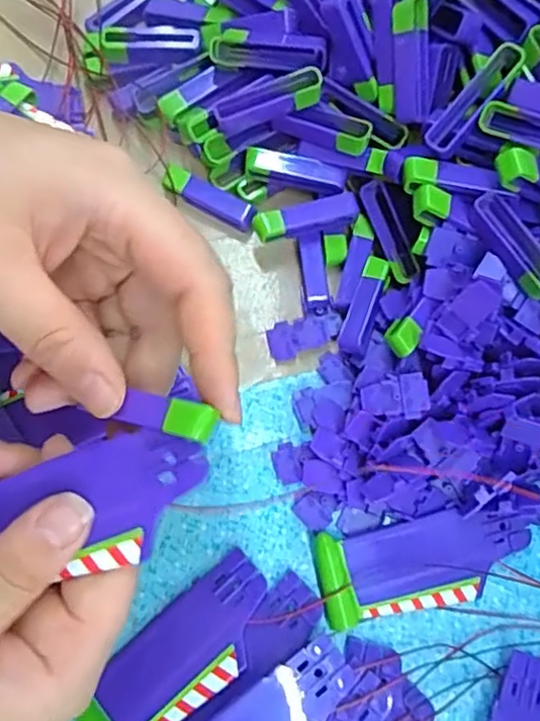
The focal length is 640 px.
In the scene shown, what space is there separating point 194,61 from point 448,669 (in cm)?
28.6

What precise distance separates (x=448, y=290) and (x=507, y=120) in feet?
0.22

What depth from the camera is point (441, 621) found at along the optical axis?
0.26 metres

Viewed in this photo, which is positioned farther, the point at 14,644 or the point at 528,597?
the point at 528,597

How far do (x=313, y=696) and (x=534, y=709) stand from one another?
0.291 ft

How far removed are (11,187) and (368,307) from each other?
157 millimetres

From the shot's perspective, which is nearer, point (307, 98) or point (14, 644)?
point (14, 644)

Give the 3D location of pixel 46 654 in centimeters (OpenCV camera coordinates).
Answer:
(-6.4, 8.4, 17.9)

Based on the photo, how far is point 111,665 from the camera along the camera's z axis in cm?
25.0

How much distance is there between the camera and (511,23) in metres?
0.26

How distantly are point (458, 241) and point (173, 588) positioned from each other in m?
0.18

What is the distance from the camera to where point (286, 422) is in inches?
11.01

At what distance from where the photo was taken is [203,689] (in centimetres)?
24.1

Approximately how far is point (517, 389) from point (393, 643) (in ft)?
0.38

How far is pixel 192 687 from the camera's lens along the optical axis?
242 mm

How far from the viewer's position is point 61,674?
17.7cm

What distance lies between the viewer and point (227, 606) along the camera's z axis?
0.25 metres

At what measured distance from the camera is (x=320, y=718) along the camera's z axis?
23.4 cm

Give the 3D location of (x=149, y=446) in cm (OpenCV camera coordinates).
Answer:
(-3.6, 2.6, 19.1)

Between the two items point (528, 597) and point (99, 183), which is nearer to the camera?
point (99, 183)

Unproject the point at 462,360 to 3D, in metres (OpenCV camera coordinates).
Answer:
(0.075, 0.000, 0.248)
